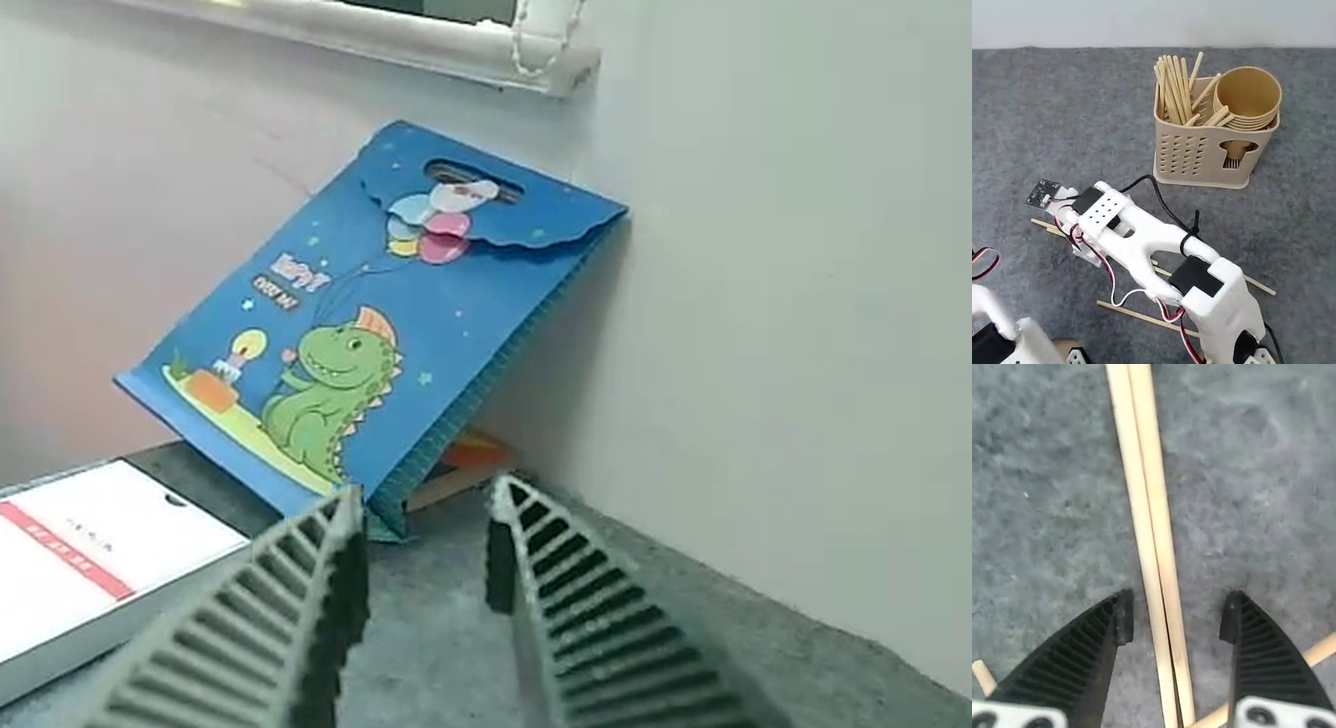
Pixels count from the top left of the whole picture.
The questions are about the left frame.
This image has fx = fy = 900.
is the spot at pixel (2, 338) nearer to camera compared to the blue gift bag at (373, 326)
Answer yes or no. No
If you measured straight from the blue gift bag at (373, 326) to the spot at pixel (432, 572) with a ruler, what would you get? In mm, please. 150mm
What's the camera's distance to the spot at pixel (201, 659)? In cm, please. 9.2cm
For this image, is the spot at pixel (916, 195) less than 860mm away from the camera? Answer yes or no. Yes
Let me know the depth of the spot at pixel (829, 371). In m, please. 0.490m
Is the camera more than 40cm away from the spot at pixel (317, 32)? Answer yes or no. Yes
